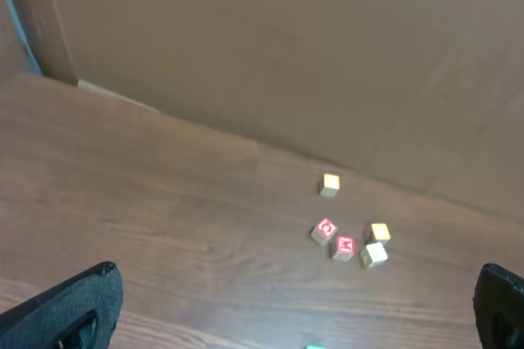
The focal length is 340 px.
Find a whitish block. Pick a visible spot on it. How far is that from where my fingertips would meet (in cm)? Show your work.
Where the fingertips would meet: at (291, 282), depth ≈ 9.5 cm
Whitish block: at (374, 255), depth ≈ 57.2 cm
Ahead = object depth - fingertip depth = 57.2 - 9.5 = 47.7 cm
Right of the fingertips ≈ 13.6 cm
Down from the fingertips ≈ 12.4 cm
Straight-line distance = sqrt(ahead^2 + right^2 + down^2) = sqrt(47.7^2 + 13.6^2 + 12.4^2) = 51.1 cm
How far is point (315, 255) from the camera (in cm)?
57.6
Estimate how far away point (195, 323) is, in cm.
46.2
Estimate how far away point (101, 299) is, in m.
0.08
